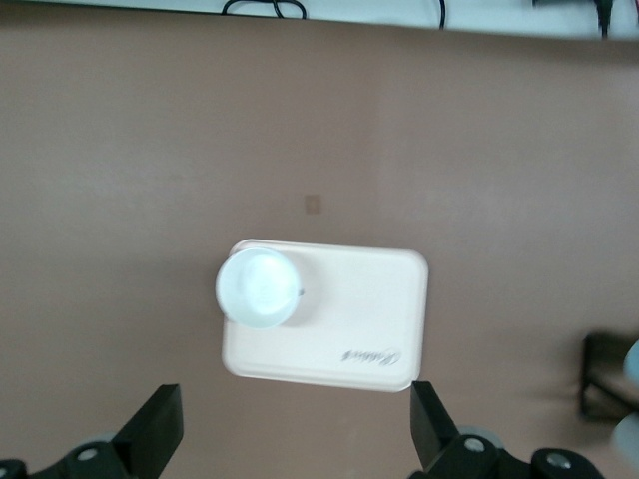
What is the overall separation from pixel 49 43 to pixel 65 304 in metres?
0.423

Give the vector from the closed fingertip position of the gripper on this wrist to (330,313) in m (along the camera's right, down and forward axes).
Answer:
(0.023, 0.048, 0.444)

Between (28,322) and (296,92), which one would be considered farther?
(28,322)

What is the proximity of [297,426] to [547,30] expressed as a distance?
72.0 cm

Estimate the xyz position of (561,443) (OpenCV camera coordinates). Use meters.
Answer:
(0.372, 0.311, 0.597)

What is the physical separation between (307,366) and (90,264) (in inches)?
15.35

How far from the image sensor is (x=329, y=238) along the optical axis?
60.4 centimetres

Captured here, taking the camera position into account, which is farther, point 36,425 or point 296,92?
point 36,425

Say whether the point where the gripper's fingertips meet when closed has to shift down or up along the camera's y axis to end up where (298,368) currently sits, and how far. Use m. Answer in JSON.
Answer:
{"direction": "down", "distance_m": 0.136}

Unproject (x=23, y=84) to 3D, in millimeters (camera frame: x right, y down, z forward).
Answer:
(-484, -258, 622)

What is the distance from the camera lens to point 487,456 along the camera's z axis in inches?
3.89

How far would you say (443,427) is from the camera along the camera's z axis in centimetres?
11.6

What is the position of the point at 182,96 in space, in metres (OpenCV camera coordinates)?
(-0.222, -0.233, 0.608)

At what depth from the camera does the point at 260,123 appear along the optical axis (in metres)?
0.602

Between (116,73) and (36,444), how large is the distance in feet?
2.060

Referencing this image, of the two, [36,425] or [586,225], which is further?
[36,425]

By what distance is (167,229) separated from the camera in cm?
61.8

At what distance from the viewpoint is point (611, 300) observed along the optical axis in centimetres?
58.4

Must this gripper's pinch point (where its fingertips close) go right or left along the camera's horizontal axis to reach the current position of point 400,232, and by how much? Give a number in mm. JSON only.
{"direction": "right", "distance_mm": 131}

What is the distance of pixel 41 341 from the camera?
0.638 metres

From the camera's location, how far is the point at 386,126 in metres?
0.592

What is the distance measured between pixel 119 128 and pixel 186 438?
0.516 meters

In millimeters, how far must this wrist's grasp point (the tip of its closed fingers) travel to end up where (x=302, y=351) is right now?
463

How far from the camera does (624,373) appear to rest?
23.03 inches

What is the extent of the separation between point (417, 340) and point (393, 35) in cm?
47.1
